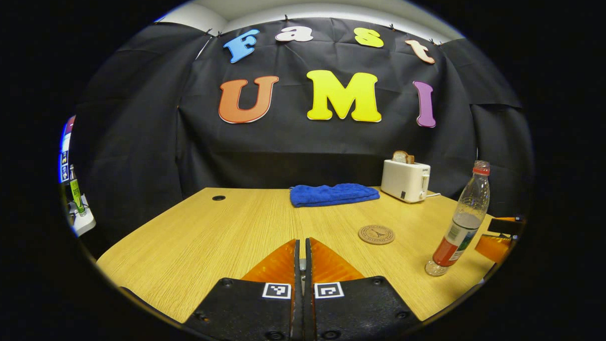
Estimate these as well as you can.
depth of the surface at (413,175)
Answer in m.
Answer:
0.456 metres
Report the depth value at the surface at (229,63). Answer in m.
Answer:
0.635 metres
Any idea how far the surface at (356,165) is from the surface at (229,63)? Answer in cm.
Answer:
94.3 centimetres
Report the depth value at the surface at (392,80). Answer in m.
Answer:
0.599 metres
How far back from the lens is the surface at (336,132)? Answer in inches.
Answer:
26.1 inches
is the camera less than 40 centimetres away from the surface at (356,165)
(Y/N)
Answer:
N
